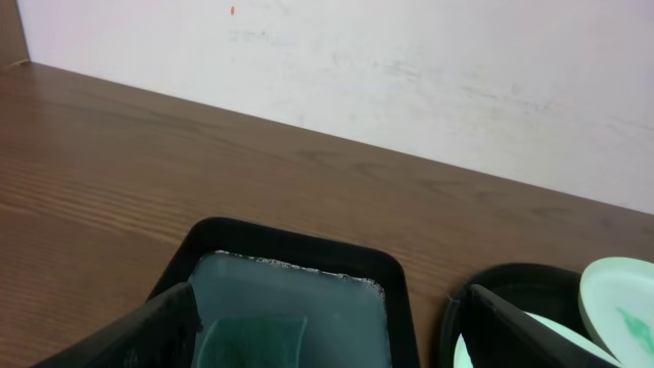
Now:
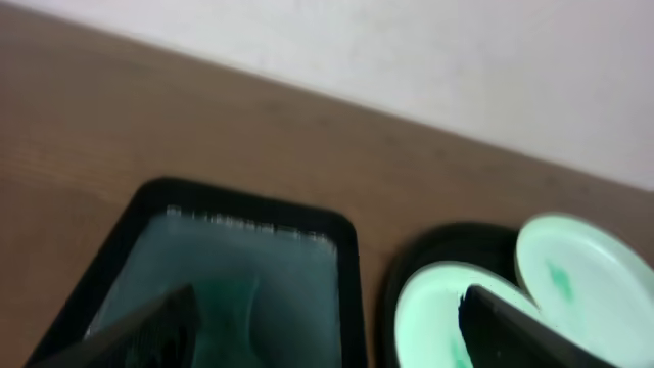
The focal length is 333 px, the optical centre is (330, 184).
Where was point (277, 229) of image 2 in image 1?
[322, 271]
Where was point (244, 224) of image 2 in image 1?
[289, 264]
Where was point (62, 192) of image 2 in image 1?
[123, 234]
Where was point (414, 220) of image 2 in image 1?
[462, 263]
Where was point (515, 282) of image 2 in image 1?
[584, 332]
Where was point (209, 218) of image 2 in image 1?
[256, 258]
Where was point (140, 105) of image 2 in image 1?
[193, 157]
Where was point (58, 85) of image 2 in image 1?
[124, 142]
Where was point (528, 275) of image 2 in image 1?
[599, 323]
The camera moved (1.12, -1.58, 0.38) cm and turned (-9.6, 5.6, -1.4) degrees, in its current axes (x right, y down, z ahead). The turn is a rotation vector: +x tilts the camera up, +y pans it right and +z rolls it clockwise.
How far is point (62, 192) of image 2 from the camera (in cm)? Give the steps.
Match in image 1: (123, 234)
Lens distortion: small
Corrected for the turn = (123, 234) rotated by (9.6, -5.6, 1.4) degrees = (77, 174)
Shift in y = 174 - 192 = -18 px
Pixels from centre = 174 - 184 = -10 px
Depth = (focal length · move down - pixels from centre · move ahead) / shift = (333 · (-1.58) - (-10) · 0.38) / (-18) = (-526.14 - (-3.8)) / (-18) = -522.34 / (-18) = 29.0 cm
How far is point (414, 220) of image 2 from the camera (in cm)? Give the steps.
Match in image 1: (462, 263)
Lens distortion: small
Corrected for the turn = (462, 263) rotated by (9.6, -5.6, 1.4) degrees = (422, 207)
Shift in y = 207 - 220 = -13 px
Pixels from centre = 207 - 184 = 23 px
Depth = (focal length · move down - pixels from centre · move ahead) / shift = (333 · (-1.58) - 23 · 0.38) / (-13) = (-526.14 - 8.74) / (-13) = -534.88 / (-13) = 41.1 cm
